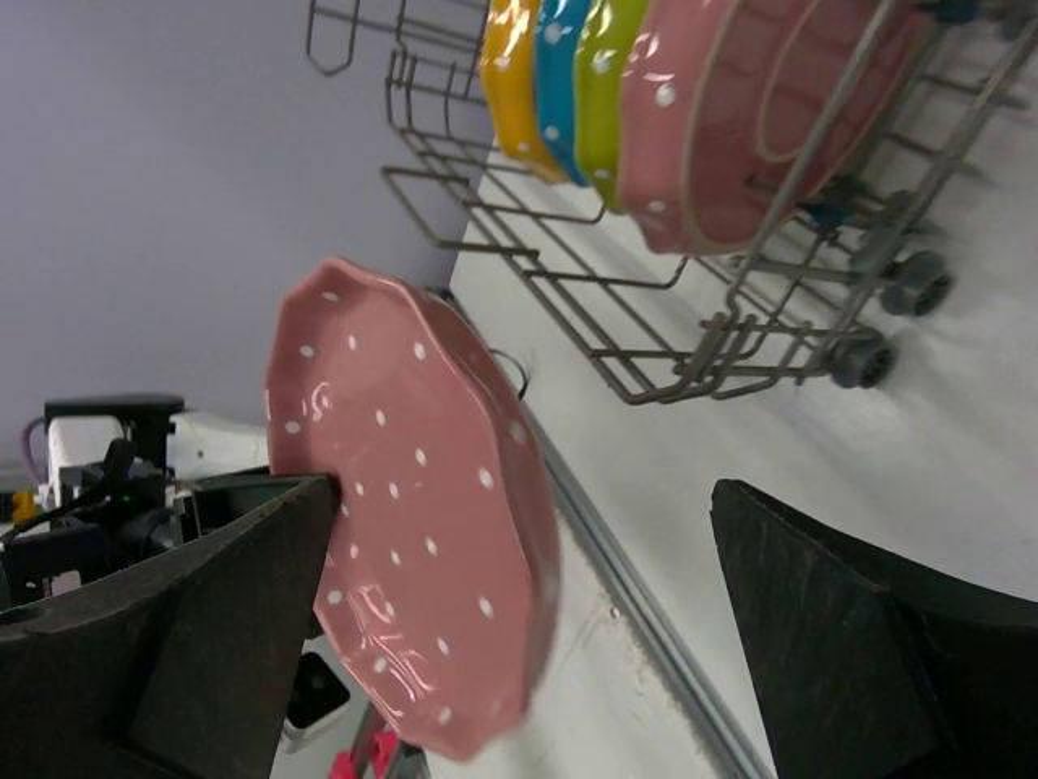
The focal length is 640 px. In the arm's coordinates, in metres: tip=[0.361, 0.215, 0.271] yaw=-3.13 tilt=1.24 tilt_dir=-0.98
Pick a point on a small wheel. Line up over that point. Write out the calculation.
Small wheel: pixel (920, 284)
Going straight down, the gripper lands at: (1023, 462)
Offset right in the picture ~ -0.028 m
Offset up in the picture ~ 0.087 m
Picture right, in the arm's axes = (cos(yaw), sin(yaw)) = (cos(-3.13), sin(-3.13)) = (-1.000, -0.012)
Picture up, in the arm's axes = (-sin(yaw), cos(yaw)) = (0.012, -1.000)
Move = offset right * picture right + offset up * picture up = -0.028 * (-1.000, -0.012) + 0.087 * (0.012, -1.000) = (0.029, -0.087) m
Goal = tip + move = (0.361, 0.215) + (0.029, -0.087) = (0.390, 0.128) m
Length of the move = sqrt(0.029**2 + (-0.087)**2) = 0.092 m
Already lined up (within 0.02 m)? 0.092 >= 0.02, so no
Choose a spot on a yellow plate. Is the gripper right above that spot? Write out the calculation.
Yellow plate: pixel (506, 60)
Going straight down, the gripper lands at: (1023, 462)
Offset right in the picture ~ -0.134 m
Offset up in the picture ~ 0.203 m
Picture right, in the arm's axes = (cos(yaw), sin(yaw)) = (cos(-3.13), sin(-3.13)) = (-1.000, -0.012)
Picture up, in the arm's axes = (-sin(yaw), cos(yaw)) = (0.012, -1.000)
Move = offset right * picture right + offset up * picture up = -0.134 * (-1.000, -0.012) + 0.203 * (0.012, -1.000) = (0.136, -0.201) m
Goal = tip + move = (0.361, 0.215) + (0.136, -0.201) = (0.497, 0.014) m
Length of the move = sqrt(0.136**2 + (-0.201)**2) = 0.243 m
Lined up (within 0.02 m)? 0.243 >= 0.02, so no
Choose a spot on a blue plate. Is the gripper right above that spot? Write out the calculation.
Blue plate: pixel (557, 68)
Going straight down, the gripper lands at: (1023, 462)
Offset right in the picture ~ -0.102 m
Offset up in the picture ~ 0.184 m
Picture right, in the arm's axes = (cos(yaw), sin(yaw)) = (cos(-3.13), sin(-3.13)) = (-1.000, -0.012)
Picture up, in the arm's axes = (-sin(yaw), cos(yaw)) = (0.012, -1.000)
Move = offset right * picture right + offset up * picture up = -0.102 * (-1.000, -0.012) + 0.184 * (0.012, -1.000) = (0.104, -0.183) m
Goal = tip + move = (0.361, 0.215) + (0.104, -0.183) = (0.465, 0.032) m
Length of the move = sqrt(0.104**2 + (-0.183)**2) = 0.210 m
Lined up (within 0.02 m)? 0.210 >= 0.02, so no
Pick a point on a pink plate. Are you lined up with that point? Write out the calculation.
Pink plate: pixel (386, 398)
Going straight down, the gripper lands at: (1023, 462)
Offset right in the picture ~ -0.110 m
Offset up in the picture ~ 0.029 m
Picture right, in the arm's axes = (cos(yaw), sin(yaw)) = (cos(-3.13), sin(-3.13)) = (-1.000, -0.012)
Picture up, in the arm's axes = (-sin(yaw), cos(yaw)) = (0.012, -1.000)
Move = offset right * picture right + offset up * picture up = -0.110 * (-1.000, -0.012) + 0.029 * (0.012, -1.000) = (0.110, -0.028) m
Goal = tip + move = (0.361, 0.215) + (0.110, -0.028) = (0.471, 0.187) m
Length of the move = sqrt(0.110**2 + (-0.028)**2) = 0.114 m
Lined up (within 0.02 m)? 0.114 >= 0.02, so no
